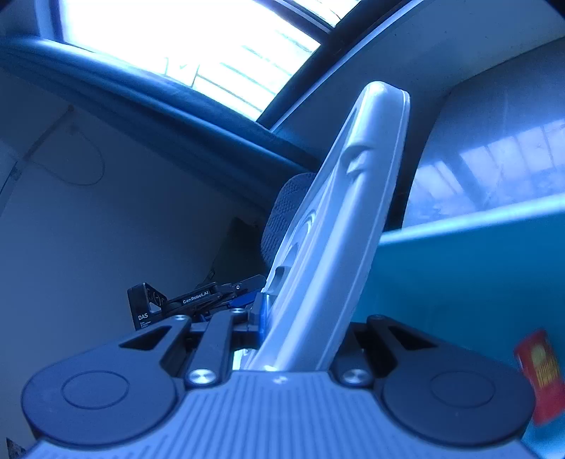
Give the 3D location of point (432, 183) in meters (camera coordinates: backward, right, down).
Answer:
(-0.473, 0.314, -0.110)

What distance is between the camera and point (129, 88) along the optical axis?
726mm

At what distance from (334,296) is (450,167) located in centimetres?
52.8

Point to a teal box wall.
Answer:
(459,282)

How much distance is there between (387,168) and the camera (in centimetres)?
6.3

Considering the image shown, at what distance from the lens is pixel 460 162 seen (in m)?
0.420

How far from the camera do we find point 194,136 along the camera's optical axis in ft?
2.804

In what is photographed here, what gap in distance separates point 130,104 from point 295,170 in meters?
0.703

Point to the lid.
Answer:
(339,230)

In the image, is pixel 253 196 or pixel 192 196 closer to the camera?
pixel 253 196

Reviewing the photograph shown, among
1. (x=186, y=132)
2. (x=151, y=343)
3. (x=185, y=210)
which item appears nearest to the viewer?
(x=151, y=343)

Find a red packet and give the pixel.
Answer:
(540, 374)

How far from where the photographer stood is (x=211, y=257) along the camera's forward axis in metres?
1.417

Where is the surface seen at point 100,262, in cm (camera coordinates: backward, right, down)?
(-110.6, -91.6, 13.0)

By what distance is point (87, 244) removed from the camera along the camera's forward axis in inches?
42.31

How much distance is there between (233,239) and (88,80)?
1.114m

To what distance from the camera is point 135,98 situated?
73.0 centimetres

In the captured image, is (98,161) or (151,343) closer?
(151,343)

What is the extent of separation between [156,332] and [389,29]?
2.487 ft

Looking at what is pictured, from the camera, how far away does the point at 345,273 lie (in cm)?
6.2
